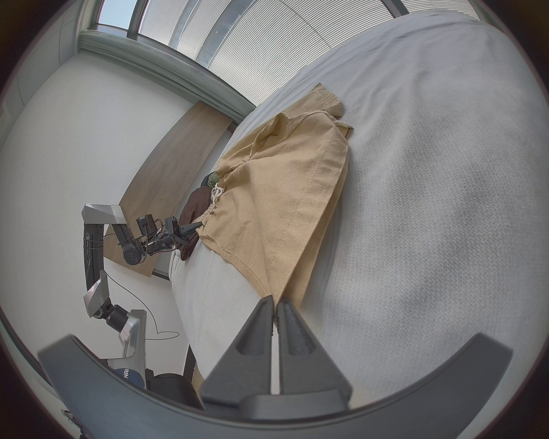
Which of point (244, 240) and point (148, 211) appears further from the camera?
point (148, 211)

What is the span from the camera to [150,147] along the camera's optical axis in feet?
2.824

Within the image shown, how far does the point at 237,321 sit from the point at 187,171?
3.760ft

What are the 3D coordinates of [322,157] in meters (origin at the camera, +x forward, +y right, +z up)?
(0.129, 0.046, 0.059)

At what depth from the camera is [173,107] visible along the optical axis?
3.220 feet

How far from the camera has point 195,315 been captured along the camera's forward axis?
0.877 ft

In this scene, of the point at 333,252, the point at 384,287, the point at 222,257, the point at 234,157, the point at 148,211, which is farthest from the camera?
the point at 148,211

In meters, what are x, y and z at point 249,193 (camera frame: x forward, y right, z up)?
(0.280, -0.048, 0.050)

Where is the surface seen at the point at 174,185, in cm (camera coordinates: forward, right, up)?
(92.8, -71.6, 25.0)

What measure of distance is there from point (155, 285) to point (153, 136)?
1113mm

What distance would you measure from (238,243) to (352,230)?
0.595 ft

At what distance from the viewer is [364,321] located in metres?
0.073

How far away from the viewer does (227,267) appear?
246 millimetres

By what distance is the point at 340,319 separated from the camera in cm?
8.6

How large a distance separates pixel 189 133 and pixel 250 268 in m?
1.321

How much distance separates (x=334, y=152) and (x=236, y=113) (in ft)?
4.806

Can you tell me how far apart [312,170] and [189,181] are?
1119mm

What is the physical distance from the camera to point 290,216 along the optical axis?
130 mm

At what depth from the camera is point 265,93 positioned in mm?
1045

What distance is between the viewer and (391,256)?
0.079 metres

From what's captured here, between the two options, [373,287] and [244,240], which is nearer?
[373,287]

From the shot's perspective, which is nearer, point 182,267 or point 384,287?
point 384,287

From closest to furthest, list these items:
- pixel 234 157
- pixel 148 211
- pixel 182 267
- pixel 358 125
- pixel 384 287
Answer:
pixel 384 287
pixel 358 125
pixel 234 157
pixel 182 267
pixel 148 211
